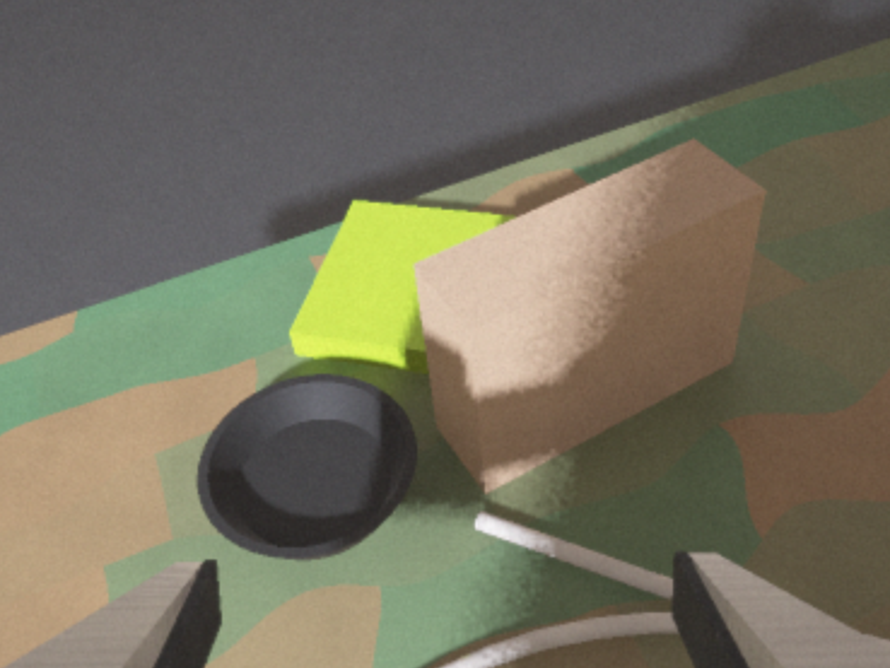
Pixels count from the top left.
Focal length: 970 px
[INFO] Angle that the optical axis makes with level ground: 47°
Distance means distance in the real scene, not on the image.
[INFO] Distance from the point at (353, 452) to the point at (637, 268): 3.3 in
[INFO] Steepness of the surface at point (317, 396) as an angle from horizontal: 62°
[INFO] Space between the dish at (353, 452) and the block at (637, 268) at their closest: 0.3 in
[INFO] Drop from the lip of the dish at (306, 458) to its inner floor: 0.4 in
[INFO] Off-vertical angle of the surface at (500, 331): 1°
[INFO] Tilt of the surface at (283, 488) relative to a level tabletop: 0°
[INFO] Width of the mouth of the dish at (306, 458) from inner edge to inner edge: 1.8 in
